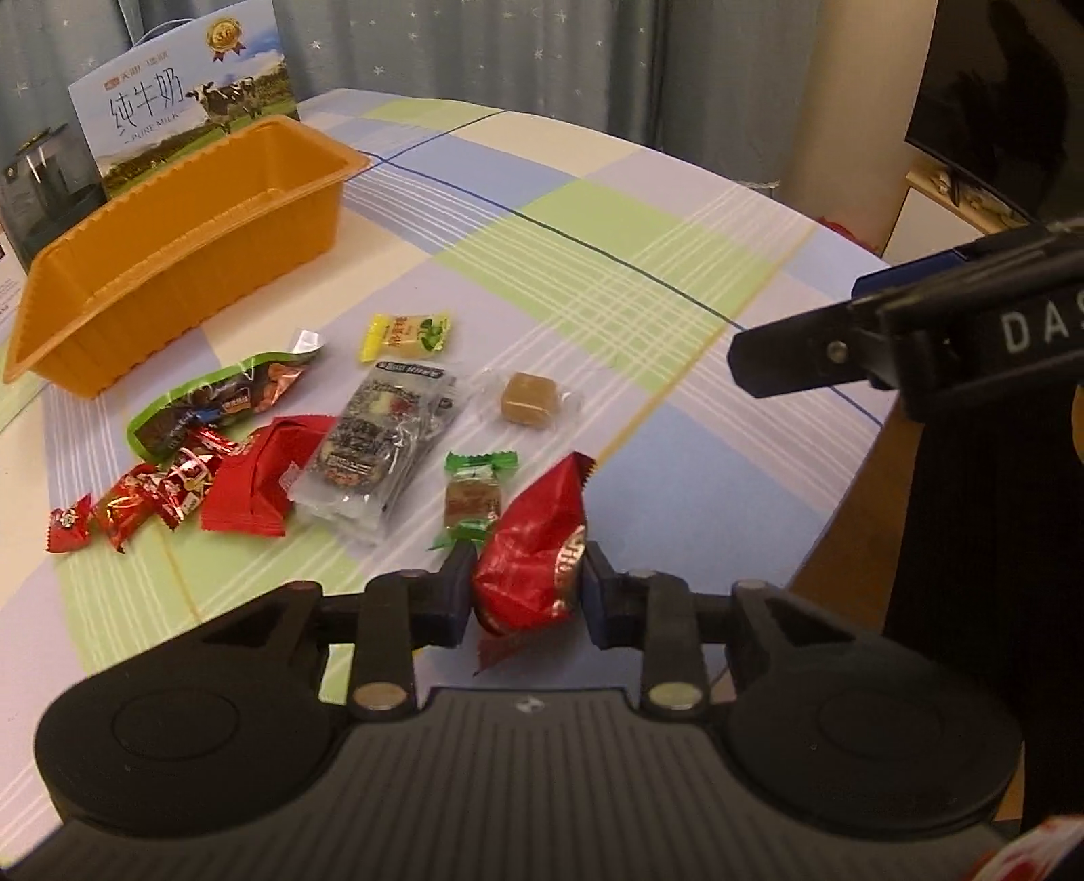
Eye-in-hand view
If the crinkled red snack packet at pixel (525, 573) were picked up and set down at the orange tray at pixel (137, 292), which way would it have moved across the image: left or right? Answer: left
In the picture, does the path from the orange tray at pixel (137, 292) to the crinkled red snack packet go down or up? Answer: down
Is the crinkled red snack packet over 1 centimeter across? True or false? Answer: true
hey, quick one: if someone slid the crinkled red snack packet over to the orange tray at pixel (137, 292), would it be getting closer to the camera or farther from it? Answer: farther
